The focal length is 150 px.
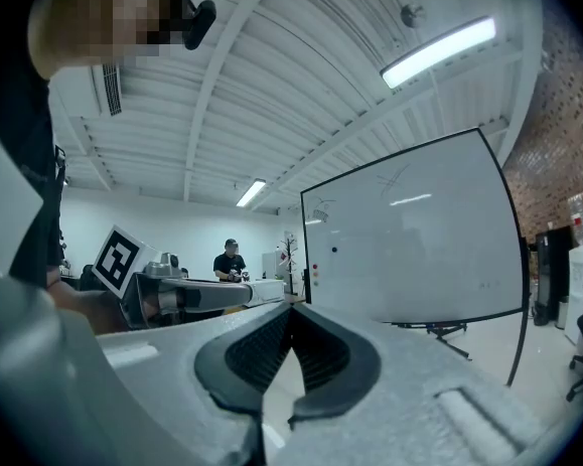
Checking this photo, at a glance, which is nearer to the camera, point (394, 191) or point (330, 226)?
point (394, 191)

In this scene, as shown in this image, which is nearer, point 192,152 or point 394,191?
point 394,191

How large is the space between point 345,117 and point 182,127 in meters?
2.165

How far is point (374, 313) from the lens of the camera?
69.2 centimetres

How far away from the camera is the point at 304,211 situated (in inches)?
43.03

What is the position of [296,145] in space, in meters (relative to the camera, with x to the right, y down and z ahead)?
(0.076, -1.362, 2.158)

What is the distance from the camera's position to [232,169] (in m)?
2.610

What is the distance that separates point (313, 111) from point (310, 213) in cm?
146.7

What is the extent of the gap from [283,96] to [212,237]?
326.2 cm

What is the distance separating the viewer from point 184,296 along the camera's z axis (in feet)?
0.431

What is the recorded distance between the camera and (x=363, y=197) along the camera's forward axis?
2.626 feet

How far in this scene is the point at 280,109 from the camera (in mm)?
1506

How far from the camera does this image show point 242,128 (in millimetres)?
1738

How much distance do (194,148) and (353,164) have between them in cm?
274.7

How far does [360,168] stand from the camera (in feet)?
2.691

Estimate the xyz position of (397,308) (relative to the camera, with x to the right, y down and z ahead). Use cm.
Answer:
(51.7, 37.6, 61.8)

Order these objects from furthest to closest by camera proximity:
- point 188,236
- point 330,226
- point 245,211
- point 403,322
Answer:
1. point 245,211
2. point 188,236
3. point 330,226
4. point 403,322

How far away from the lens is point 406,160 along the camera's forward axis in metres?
0.641

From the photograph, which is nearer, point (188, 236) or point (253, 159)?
point (253, 159)

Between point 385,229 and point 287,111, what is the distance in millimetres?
1774

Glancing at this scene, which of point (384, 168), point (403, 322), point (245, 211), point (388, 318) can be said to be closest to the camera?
point (403, 322)

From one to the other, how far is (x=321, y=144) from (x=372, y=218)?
1.914 meters

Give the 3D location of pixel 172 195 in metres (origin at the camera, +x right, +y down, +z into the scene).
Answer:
(-2.834, -0.866, 3.036)
